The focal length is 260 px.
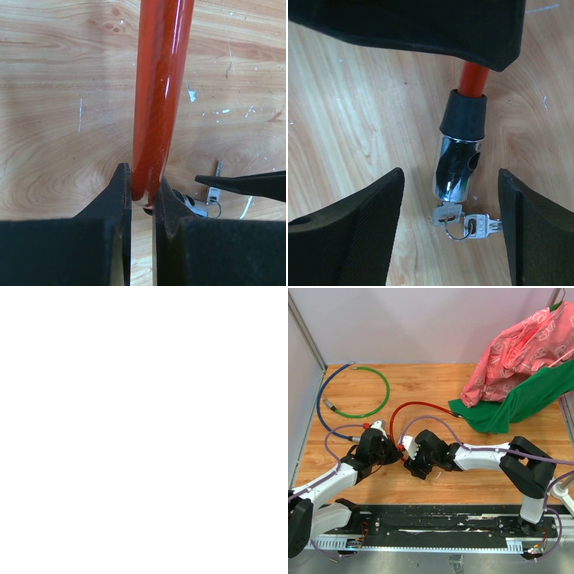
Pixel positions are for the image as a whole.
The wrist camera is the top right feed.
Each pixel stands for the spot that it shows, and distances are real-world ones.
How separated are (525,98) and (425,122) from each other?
6.5 cm

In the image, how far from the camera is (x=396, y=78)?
6.49 inches

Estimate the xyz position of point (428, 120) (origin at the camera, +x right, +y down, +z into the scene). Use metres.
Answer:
(-0.001, -0.015, 0.164)

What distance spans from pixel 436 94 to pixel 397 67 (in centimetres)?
3.0

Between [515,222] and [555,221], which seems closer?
[555,221]

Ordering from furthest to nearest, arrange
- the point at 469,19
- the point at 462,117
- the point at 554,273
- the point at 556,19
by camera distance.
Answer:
the point at 556,19
the point at 462,117
the point at 469,19
the point at 554,273

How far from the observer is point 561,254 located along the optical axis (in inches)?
2.05

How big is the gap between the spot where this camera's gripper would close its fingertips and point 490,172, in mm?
29

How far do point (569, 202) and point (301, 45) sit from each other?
0.199m

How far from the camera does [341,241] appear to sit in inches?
2.92

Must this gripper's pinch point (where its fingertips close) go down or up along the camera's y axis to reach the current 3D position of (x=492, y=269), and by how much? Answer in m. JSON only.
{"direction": "down", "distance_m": 0.065}

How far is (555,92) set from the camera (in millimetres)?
149

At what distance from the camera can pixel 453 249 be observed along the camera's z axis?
16.9 cm

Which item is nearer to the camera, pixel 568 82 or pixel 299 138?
pixel 568 82

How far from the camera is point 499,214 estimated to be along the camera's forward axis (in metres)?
0.162

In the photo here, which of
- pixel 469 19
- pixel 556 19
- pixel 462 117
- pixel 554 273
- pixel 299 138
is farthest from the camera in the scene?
pixel 299 138

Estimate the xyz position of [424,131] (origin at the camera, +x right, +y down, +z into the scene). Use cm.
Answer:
(-0.4, -0.7, 16.5)

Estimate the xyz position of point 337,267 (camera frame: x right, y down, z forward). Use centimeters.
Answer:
(-2.5, 3.4, 7.2)

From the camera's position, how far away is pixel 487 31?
88mm

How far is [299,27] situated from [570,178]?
0.646 feet

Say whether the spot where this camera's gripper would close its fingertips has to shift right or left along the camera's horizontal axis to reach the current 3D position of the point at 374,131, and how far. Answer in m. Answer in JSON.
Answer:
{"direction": "left", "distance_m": 0.048}

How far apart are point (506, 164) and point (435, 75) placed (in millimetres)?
71

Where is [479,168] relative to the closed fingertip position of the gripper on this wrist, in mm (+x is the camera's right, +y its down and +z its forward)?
(19, -2, 13)

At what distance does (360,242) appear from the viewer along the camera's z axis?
87 mm

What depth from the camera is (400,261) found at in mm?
176

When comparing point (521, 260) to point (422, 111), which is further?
point (422, 111)

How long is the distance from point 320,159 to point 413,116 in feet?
0.226
